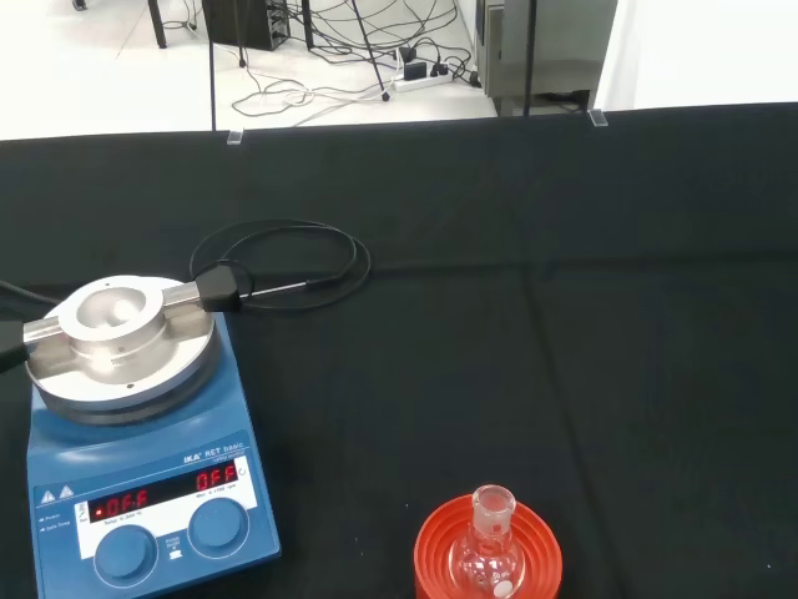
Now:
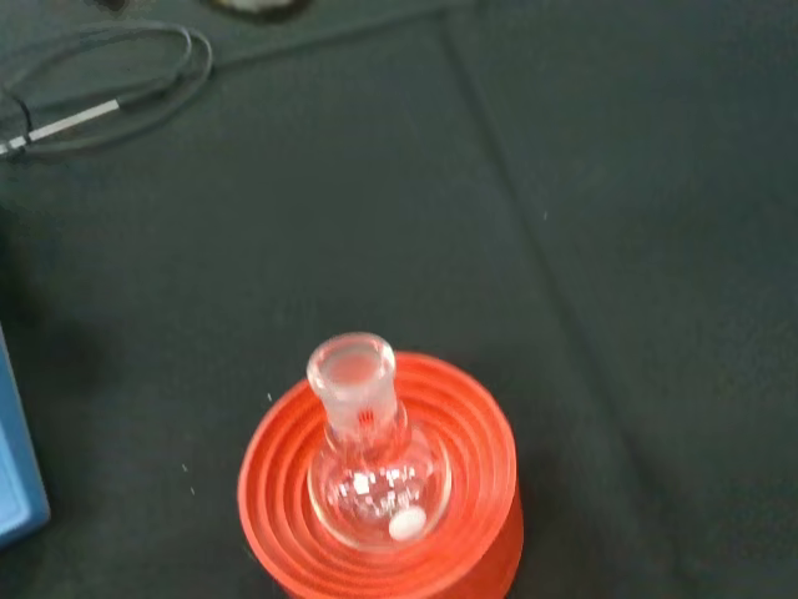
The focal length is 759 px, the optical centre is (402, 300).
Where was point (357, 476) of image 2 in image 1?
[481, 559]
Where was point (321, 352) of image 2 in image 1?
[480, 489]
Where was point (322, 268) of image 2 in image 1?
[440, 429]
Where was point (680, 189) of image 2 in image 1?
[664, 424]
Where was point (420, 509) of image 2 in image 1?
[510, 583]
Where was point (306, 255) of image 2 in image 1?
[430, 418]
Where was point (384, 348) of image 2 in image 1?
[511, 496]
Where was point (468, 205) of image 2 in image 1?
[534, 406]
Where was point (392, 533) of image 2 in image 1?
[494, 592]
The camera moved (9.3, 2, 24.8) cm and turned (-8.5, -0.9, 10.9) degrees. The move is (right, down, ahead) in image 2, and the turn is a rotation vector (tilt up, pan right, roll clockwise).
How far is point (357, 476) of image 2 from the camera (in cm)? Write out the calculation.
Match in image 1: (481, 559)
Lens distortion: small
Without the rotation = (481, 559) rotated by (8.5, 0.9, -10.9) degrees = (525, 420)
Parallax in x = 525 - 357 = 168 px
Pixels from centre = 525 - 402 = 123 px
Depth = (focal length × move right - pixels from centre × move ahead) / parallax = (759 × 9.3 - 123 × 24.8) / 168 = (7058.7 - 3050.4) / 168 = 4008.3 / 168 = 23.9 cm
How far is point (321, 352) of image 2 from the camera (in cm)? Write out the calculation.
Match in image 1: (480, 489)
Lens distortion: small
Without the rotation = (480, 489) rotated by (8.5, 0.9, -10.9) degrees = (513, 355)
Parallax in x = 513 - 321 = 192 px
Pixels from centre = 513 - 402 = 111 px
Depth = (focal length × move right - pixels from centre × move ahead) / parallax = (759 × 9.3 - 111 × 24.8) / 192 = (7058.7 - 2752.8) / 192 = 4305.9 / 192 = 22.4 cm
